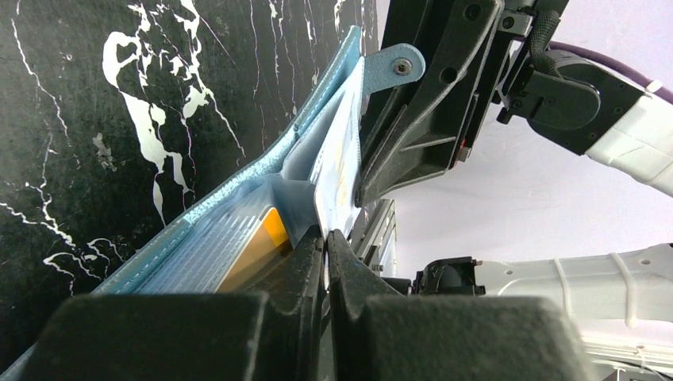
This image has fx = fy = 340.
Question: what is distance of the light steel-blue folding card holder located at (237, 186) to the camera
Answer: 108 millimeters

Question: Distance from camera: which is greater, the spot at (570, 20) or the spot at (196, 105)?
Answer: the spot at (570, 20)

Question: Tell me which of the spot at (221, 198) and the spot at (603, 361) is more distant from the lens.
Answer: the spot at (603, 361)

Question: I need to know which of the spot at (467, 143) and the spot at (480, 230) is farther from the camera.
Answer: the spot at (480, 230)

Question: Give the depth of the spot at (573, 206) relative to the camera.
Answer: 605 millimeters

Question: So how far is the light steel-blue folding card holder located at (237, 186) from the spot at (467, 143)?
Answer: 169 millimeters

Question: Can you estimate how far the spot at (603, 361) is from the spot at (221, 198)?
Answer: 837 millimeters

